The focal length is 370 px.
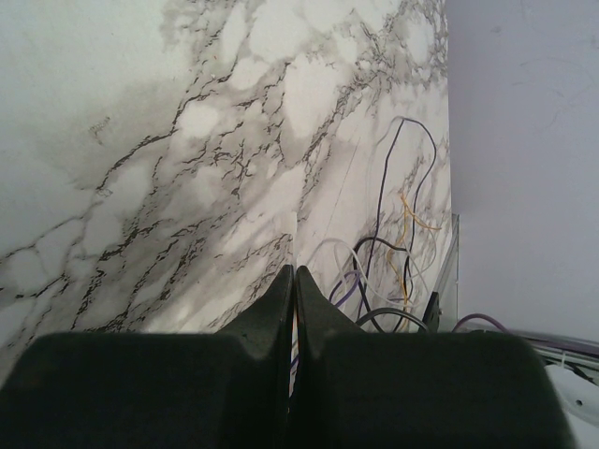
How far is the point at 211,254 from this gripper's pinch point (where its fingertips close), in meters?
0.032

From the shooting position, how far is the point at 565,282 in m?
0.668

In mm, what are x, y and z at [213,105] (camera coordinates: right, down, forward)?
(-35, -49, 150)

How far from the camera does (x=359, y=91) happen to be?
0.271m

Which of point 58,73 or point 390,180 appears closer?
point 58,73

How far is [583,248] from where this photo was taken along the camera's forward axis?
0.624m

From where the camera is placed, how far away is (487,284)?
75.1 centimetres

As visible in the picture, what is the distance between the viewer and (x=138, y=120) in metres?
0.122

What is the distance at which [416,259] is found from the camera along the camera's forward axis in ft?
1.468

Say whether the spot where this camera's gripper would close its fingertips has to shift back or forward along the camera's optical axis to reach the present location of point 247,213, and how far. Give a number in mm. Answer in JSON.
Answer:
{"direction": "forward", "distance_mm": 24}

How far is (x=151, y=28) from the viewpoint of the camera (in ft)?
0.403

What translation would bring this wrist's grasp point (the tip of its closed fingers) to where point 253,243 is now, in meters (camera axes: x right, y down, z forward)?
(-0.016, -0.009, 0.029)

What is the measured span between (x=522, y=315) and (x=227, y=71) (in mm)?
807

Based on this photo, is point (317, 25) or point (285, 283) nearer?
point (285, 283)

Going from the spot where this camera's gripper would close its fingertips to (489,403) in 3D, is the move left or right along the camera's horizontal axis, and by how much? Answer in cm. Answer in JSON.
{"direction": "right", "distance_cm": 2.2}

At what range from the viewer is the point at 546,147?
0.576 m

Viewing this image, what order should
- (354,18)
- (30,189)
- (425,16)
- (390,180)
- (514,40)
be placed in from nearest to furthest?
(30,189) < (354,18) < (390,180) < (425,16) < (514,40)

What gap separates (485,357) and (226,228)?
139 mm

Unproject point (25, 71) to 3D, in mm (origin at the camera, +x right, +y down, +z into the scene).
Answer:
(-71, -40, 94)

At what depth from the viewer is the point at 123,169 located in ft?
0.389

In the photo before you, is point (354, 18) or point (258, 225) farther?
point (354, 18)

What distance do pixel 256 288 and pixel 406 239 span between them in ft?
0.858

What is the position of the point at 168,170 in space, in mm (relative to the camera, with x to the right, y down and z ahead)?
(-48, -20, 133)

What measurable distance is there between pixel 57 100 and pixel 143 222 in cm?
4.4

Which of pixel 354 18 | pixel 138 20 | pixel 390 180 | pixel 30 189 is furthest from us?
pixel 390 180

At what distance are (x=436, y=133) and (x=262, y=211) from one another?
1.257 ft
